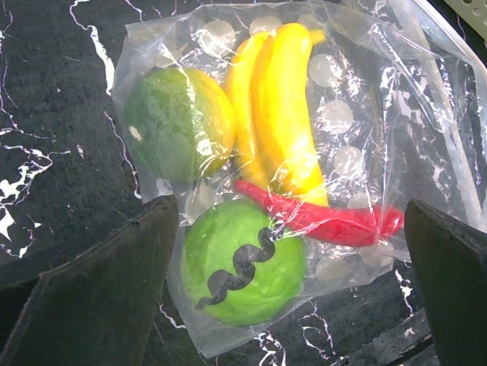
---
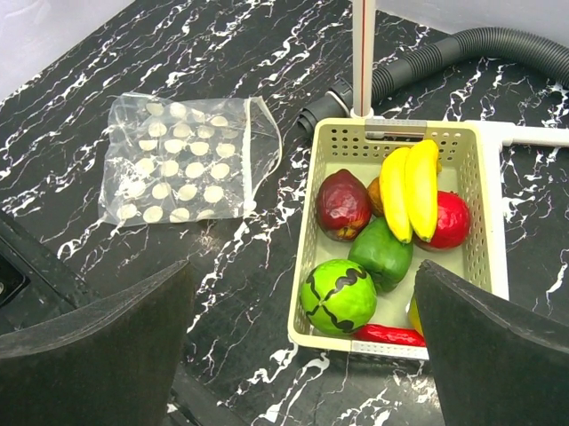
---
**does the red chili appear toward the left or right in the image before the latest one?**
Right.

